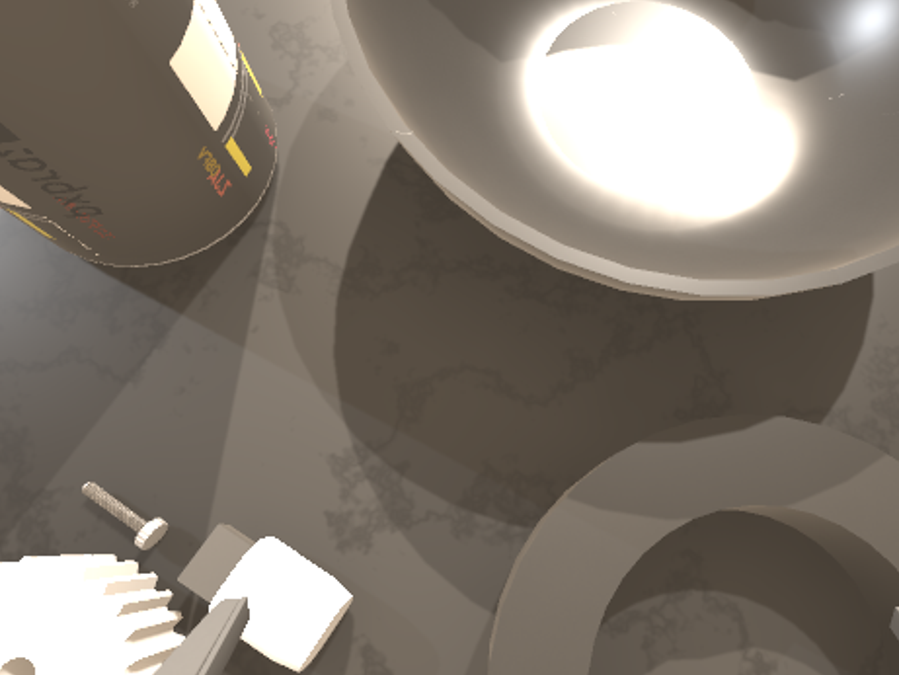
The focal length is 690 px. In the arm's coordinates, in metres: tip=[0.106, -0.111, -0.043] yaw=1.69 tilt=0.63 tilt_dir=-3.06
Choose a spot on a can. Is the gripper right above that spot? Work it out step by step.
Can: pixel (86, 73)
Where the gripper would land if lowered vertically: (556, 594)
Gap right in the picture ≈ -0.084 m
Gap up in the picture ≈ 0.084 m
Picture right, in the arm's axes = (cos(yaw), sin(yaw)) = (cos(1.69), sin(1.69)) = (-0.119, 0.993)
Picture up, in the arm's axes = (-sin(yaw), cos(yaw)) = (-0.993, -0.119)
Move = gap right × picture right + gap up × picture up = -0.084 × (-0.119, 0.993) + 0.084 × (-0.993, -0.119) = (-0.073, -0.093) m
Target = tip + move = (0.106, -0.111) + (-0.073, -0.093) = (0.033, -0.204) m
Length of the move = √((-0.073)² + (-0.093)²) = 0.118 m
Lined up (within 0.02 m)? 0.118 ≥ 0.02, so no
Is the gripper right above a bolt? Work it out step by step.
Bolt: pixel (127, 517)
Where the gripper would land if lowered vertically: (556, 594)
Gap right in the picture ≈ -0.096 m
Gap up in the picture ≈ 0.014 m
Picture right, in the arm's axes = (cos(yaw), sin(yaw)) = (cos(1.69), sin(1.69)) = (-0.119, 0.993)
Picture up, in the arm's axes = (-sin(yaw), cos(yaw)) = (-0.993, -0.119)
Move = gap right × picture right + gap up × picture up = -0.096 × (-0.119, 0.993) + 0.014 × (-0.993, -0.119) = (-0.002, -0.097) m
Target = tip + move = (0.106, -0.111) + (-0.002, -0.097) = (0.104, -0.208) m
Length of the move = √((-0.002)² + (-0.097)²) = 0.097 m
Lined up (within 0.02 m)? 0.097 ≥ 0.02, so no
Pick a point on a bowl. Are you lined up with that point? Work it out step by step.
Bowl: pixel (701, 71)
Where the gripper would land if lowered vertically: (556, 594)
Gap right in the picture ≈ 0.041 m
Gap up in the picture ≈ 0.142 m
Picture right, in the arm's axes = (cos(yaw), sin(yaw)) = (cos(1.69), sin(1.69)) = (-0.119, 0.993)
Picture up, in the arm's axes = (-sin(yaw), cos(yaw)) = (-0.993, -0.119)
Move = gap right × picture right + gap up × picture up = 0.041 × (-0.119, 0.993) + 0.142 × (-0.993, -0.119) = (-0.146, 0.024) m
Target = tip + move = (0.106, -0.111) + (-0.146, 0.024) = (-0.040, -0.087) m
Length of the move = √((-0.146)² + 0.024²) = 0.148 m
Lined up (within 0.02 m)? 0.148 ≥ 0.02, so no
